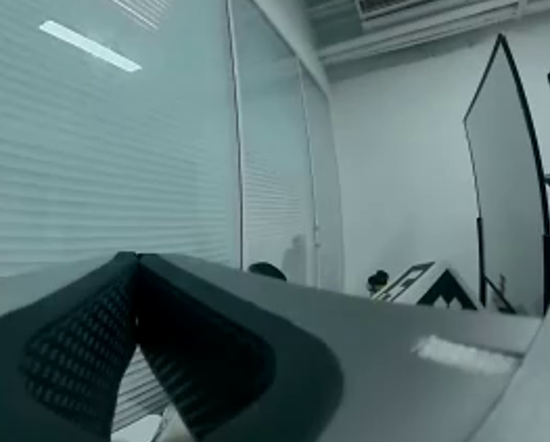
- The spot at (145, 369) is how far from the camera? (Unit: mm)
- 695 millimetres
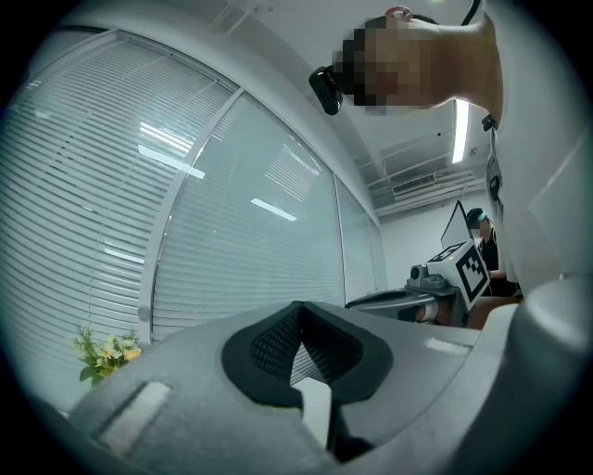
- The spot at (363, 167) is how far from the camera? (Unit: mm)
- 2478 millimetres
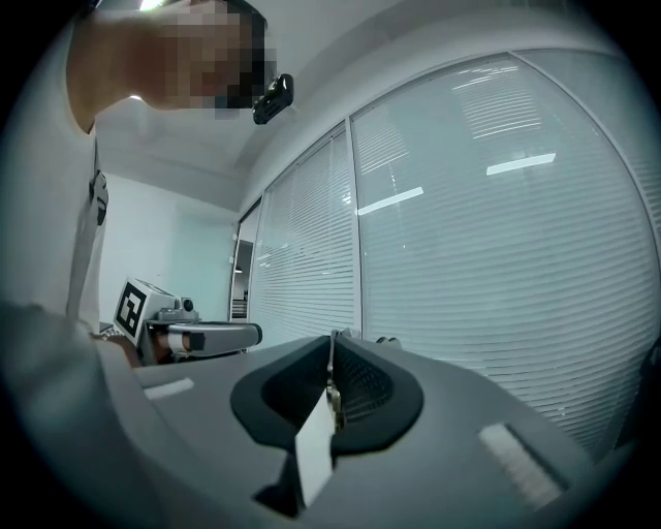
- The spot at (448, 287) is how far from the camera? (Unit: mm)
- 371 millimetres
